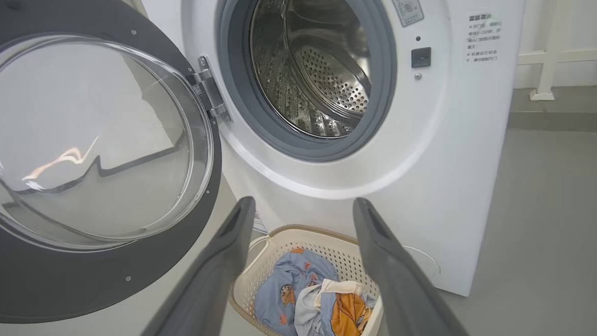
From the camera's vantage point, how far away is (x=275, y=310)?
500mm

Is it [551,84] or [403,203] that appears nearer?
[403,203]

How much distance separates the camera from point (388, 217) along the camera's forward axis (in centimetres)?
45.9

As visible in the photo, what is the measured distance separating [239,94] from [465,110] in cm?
40.0

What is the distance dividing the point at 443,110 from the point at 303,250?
17.07 inches

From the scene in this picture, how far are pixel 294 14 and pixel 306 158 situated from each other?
1.536 ft

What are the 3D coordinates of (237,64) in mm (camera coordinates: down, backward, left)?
(-208, -514, 124)

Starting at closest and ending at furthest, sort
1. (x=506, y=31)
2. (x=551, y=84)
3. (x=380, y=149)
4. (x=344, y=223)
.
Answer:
(x=506, y=31)
(x=380, y=149)
(x=344, y=223)
(x=551, y=84)

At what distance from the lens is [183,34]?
49.1 cm

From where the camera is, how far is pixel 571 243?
528 mm

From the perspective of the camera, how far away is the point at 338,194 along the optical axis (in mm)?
509

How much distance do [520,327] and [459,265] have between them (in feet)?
0.535

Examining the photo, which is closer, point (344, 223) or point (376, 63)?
point (376, 63)

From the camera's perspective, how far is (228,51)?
48.1 centimetres

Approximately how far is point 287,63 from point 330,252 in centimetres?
57.1

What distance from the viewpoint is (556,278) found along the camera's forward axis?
47.5cm

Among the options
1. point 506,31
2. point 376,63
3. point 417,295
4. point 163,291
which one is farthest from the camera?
point 163,291

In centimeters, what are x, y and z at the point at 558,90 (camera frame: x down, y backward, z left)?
(-30.6, -96.1, -102.0)

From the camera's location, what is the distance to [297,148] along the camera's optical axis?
0.524 metres

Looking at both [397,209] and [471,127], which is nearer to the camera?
[471,127]

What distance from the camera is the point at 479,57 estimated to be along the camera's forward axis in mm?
272

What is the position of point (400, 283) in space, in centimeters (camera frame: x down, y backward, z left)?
(3.1, -6.5, -2.7)

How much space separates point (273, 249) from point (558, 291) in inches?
23.41
